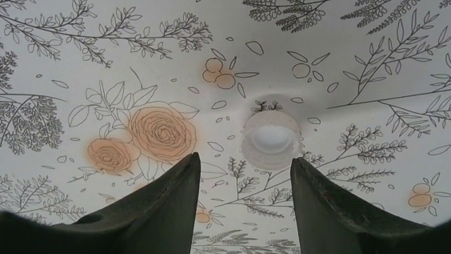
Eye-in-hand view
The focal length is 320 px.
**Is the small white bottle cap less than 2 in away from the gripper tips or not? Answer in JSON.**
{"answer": true}

